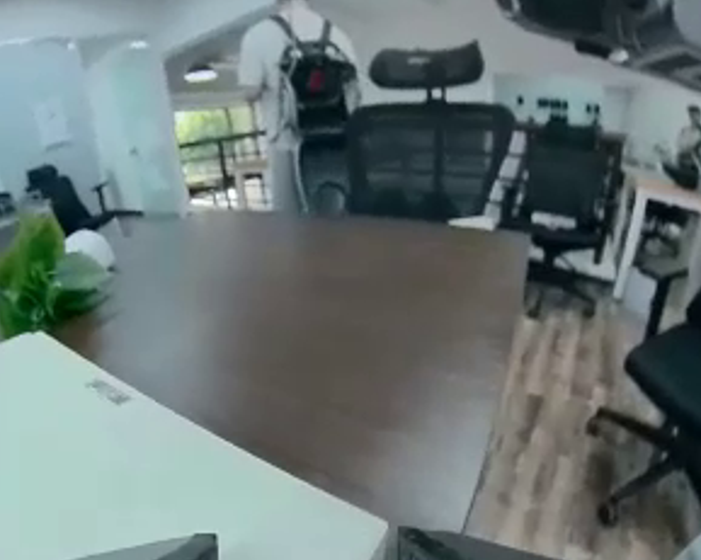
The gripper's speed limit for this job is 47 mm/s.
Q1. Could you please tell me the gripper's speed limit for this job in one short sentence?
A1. The gripper's speed limit is 47 mm/s.

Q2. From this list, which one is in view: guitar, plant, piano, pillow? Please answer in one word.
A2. Plant

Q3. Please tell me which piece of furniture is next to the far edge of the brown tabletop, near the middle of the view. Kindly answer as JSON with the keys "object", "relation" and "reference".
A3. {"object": "black office chair with a headrest", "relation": "next to", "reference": "far edge of the brown tabletop"}

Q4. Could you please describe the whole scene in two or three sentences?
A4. This looks like an office with a dark brown tabletop in the middle and a pale, flat-topped object in the foreground. Several black office chairs stand around the room on a wood-look floor, and there are green leaves at the left. A person wearing a backpack is standing in the background.

Q5. Say the depth of the point at column 595, row 430. Use metres.
A5. Roughly 1.143 m

Q6. I'm trying to figure out if the small green plant seen at column 37, row 275 or the point at column 122, row 136 is closer to the camera. Which?
A6. The small green plant seen at column 37, row 275

Q7. Say how far the small green plant seen at column 37, row 275 is from the point at column 415, row 372. Use metres.
A7. Roughly 0.450 m

